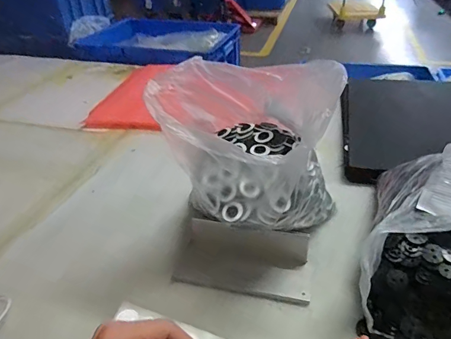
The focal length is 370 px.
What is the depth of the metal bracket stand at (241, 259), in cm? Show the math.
Opposite edges: (181, 248), (309, 272)
Real span ≈ 19.3 cm
Apparent span = √((309 - 181)² + (272 - 248)²) = 130 px
Depth = focal length × real span / apparent span = 370 × 19.3 / 130 = 54.9 cm
